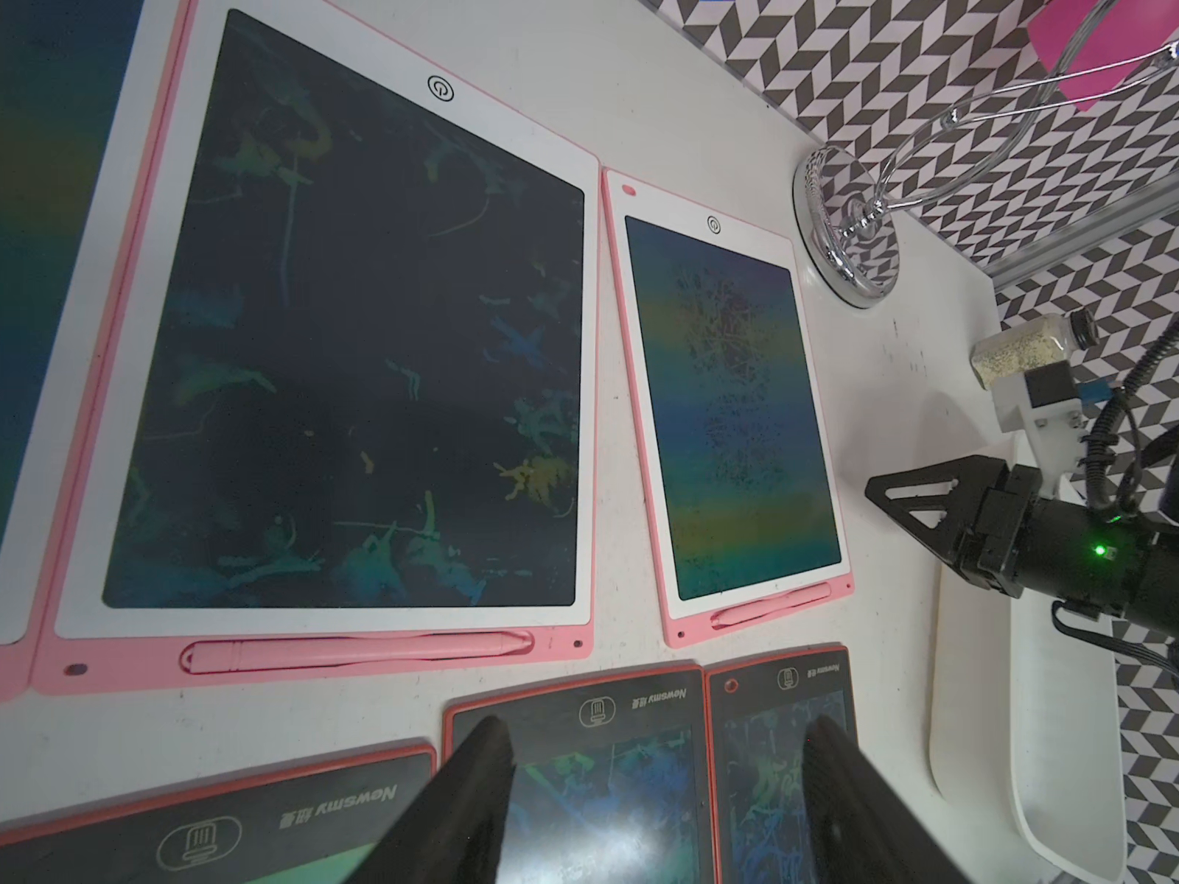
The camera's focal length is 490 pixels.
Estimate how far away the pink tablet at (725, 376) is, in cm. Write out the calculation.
Physical span ≈ 29.0 cm
Edges: (702, 206), (760, 622)
Apparent span = √((760 − 702)² + (622 − 206)²) = 420 px
Depth = focal length × physical span ÷ apparent span = 490 × 29.0 ÷ 420 = 33.8 cm
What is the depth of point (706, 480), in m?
0.329
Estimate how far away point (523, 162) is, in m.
0.293
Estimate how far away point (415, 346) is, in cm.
23.6
